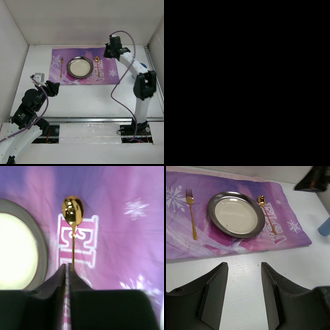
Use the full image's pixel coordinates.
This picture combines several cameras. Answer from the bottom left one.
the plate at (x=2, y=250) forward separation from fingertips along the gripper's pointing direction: 11.6 centimeters.
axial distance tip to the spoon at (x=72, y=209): 14.0 centimeters.
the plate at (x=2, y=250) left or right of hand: Left.
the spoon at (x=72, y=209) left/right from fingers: Right by 0.7 centimeters.
